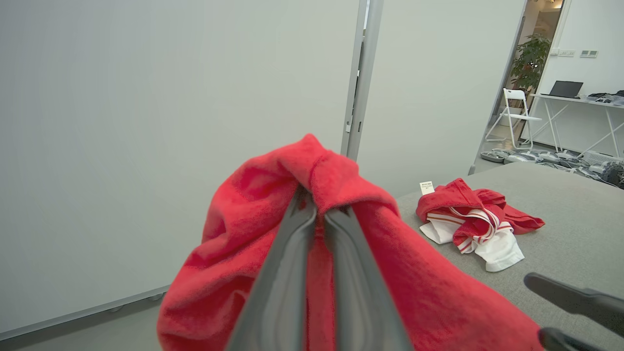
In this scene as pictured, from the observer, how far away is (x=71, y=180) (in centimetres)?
47.7

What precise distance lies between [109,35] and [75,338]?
0.66 metres

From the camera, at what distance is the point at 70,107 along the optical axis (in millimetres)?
429

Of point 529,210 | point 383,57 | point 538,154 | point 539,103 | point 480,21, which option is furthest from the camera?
point 539,103

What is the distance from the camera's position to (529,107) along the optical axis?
3283mm

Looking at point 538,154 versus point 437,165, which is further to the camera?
point 538,154

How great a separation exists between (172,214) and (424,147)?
39.59 inches

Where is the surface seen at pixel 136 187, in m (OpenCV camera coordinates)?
(-0.411, 0.004, 0.545)

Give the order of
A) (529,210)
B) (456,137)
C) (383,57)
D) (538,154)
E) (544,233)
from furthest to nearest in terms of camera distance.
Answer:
(538,154), (456,137), (383,57), (529,210), (544,233)

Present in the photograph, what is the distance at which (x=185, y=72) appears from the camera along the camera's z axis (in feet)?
1.62

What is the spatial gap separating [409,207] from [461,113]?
77.1 cm

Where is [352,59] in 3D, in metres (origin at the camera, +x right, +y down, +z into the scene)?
(0.122, -0.380, 0.710)

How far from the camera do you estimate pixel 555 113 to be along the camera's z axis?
9.665ft

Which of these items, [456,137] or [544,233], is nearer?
[544,233]

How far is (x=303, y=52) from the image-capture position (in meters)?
0.61

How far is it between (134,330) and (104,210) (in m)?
0.34

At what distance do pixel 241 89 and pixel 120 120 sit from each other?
0.865ft

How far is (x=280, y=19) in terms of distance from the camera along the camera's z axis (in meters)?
0.54

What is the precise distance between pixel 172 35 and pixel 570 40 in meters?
4.52

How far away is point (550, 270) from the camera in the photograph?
40.1 cm

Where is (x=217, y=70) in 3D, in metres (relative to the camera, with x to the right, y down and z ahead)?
(-0.211, -0.258, 0.525)

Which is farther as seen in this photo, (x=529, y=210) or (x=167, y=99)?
(x=529, y=210)

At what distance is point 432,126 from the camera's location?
3.368 feet
